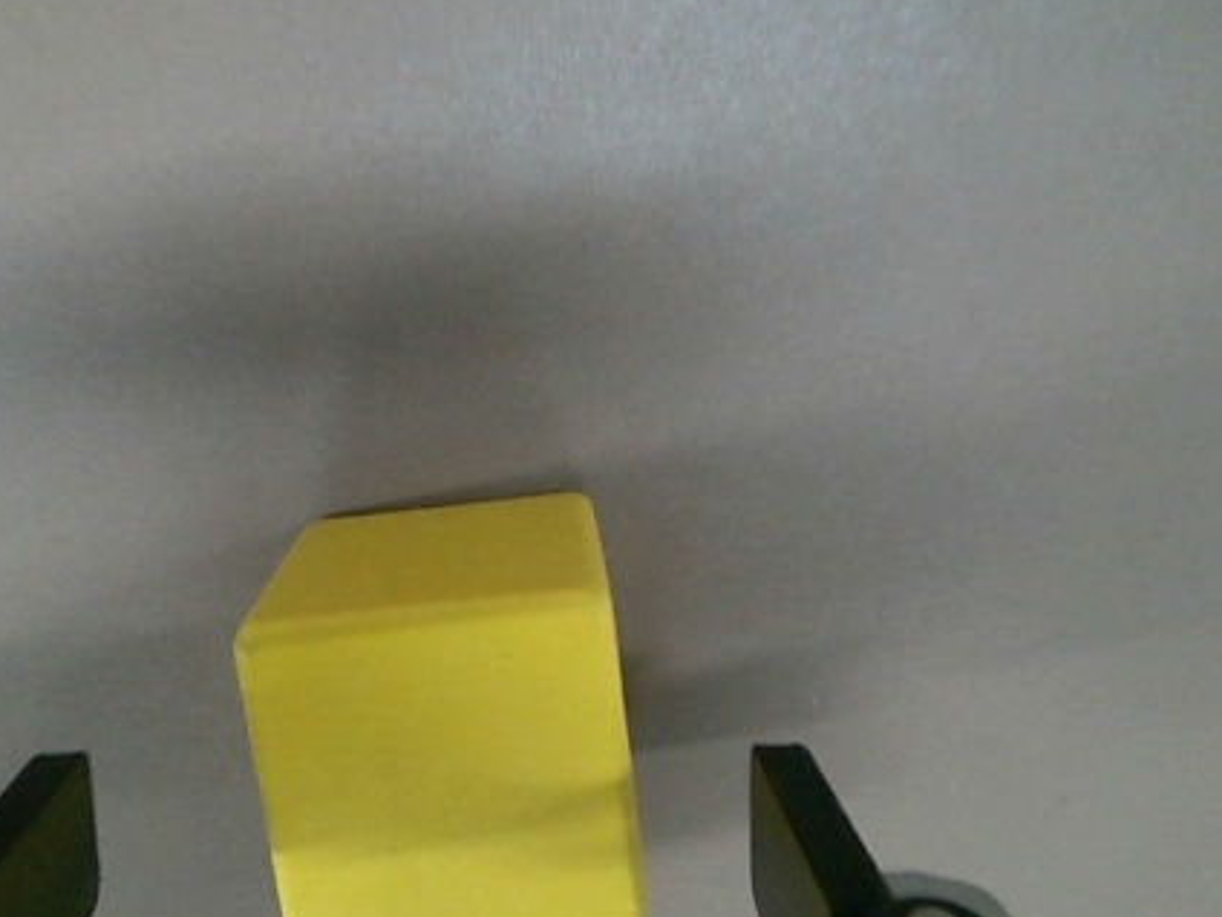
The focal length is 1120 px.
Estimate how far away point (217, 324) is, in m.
0.185
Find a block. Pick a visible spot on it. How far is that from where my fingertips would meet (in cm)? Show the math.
Where the fingertips would meet: at (423, 768), depth ≈ 16.4 cm
Block: at (422, 653), depth ≈ 14.8 cm
Forward = object depth - fingertip depth = 14.8 - 16.4 = -1.6 cm
Right of the fingertips ≈ 0.1 cm
Down from the fingertips ≈ -2.1 cm
Straight-line distance = sqrt(forward^2 + right^2 + down^2) = sqrt((-1.6)^2 + 0.1^2 + (-2.1)^2) = 2.6 cm
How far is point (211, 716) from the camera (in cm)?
19.6
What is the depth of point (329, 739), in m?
0.150
